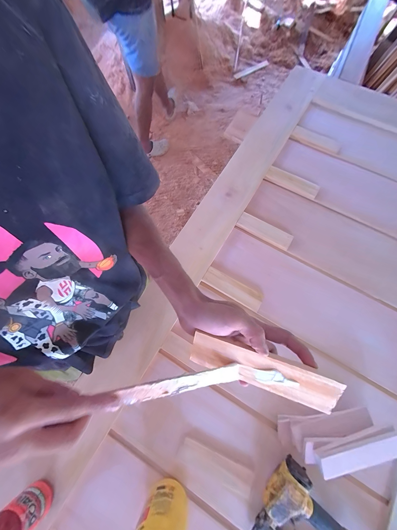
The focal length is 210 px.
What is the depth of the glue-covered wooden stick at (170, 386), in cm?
25.2
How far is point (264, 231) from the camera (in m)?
0.65
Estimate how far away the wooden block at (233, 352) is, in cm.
25.7
